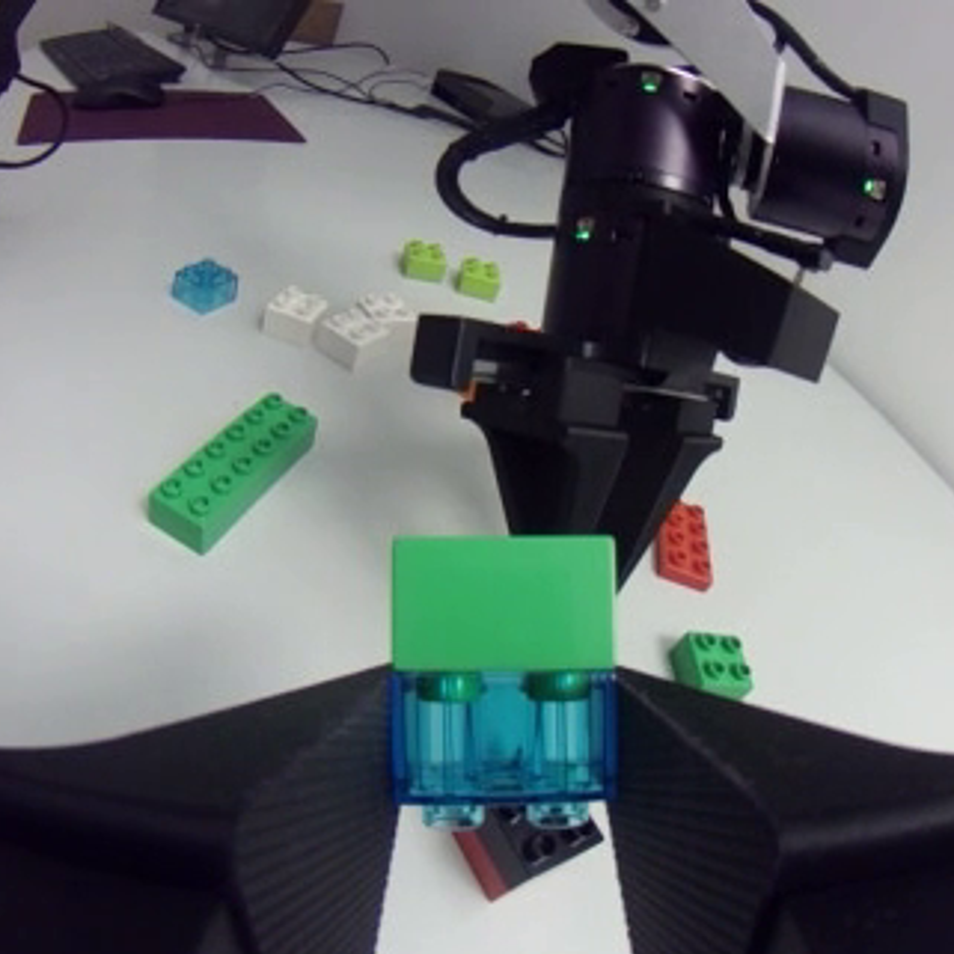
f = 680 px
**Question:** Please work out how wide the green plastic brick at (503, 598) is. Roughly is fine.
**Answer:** I'd say 2 cm.

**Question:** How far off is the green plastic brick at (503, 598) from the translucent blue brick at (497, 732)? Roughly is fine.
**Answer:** That's roughly 2 cm.

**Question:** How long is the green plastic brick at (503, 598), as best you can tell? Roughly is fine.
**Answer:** It comes to about 3 cm.

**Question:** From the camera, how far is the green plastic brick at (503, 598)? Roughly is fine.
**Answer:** That's 10 cm.

